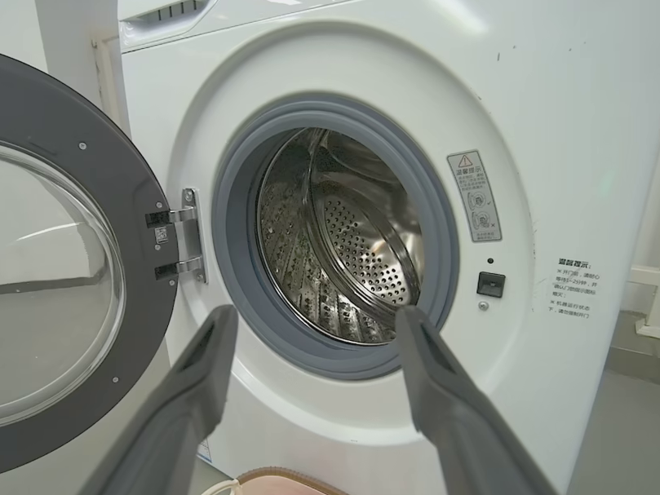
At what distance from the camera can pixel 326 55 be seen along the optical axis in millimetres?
405

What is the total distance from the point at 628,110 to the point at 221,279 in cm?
47.7

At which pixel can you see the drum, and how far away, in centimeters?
(346, 237), 73.1 centimeters

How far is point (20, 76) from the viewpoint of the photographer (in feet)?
1.291

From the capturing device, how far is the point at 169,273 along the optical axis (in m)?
0.548

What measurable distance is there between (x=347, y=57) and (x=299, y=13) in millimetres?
62

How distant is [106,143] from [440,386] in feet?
1.637

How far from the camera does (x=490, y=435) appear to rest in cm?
6.8

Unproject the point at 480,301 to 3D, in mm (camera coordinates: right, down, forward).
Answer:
(140, 50, 384)

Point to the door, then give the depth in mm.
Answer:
(140,164), 498 mm

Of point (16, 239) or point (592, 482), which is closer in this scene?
point (16, 239)

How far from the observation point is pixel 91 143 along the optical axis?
1.475 feet

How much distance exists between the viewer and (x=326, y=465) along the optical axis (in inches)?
20.55

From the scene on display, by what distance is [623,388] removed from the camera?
0.976m

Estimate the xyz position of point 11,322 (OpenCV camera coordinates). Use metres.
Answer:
(-0.352, 0.081, 0.409)

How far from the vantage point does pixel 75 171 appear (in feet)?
1.436

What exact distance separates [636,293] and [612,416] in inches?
16.97

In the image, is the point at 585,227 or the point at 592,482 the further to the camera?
the point at 592,482

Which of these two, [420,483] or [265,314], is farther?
[265,314]

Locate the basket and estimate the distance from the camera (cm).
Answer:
(272,489), 54.3 cm
